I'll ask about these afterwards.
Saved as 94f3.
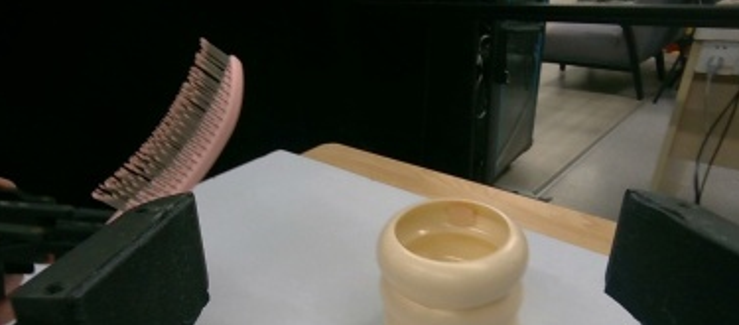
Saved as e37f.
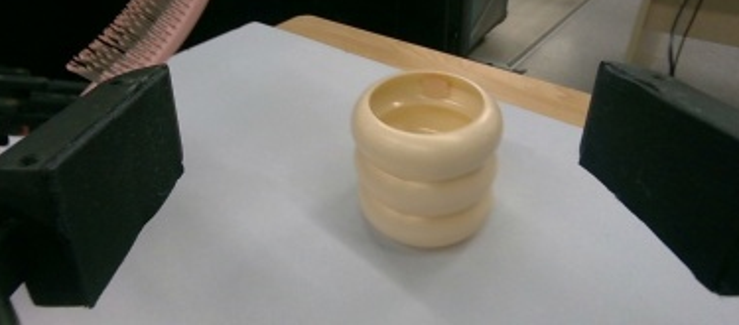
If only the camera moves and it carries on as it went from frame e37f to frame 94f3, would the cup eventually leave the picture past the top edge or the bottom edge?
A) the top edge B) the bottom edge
B) the bottom edge
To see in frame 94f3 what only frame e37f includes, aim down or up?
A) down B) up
A) down
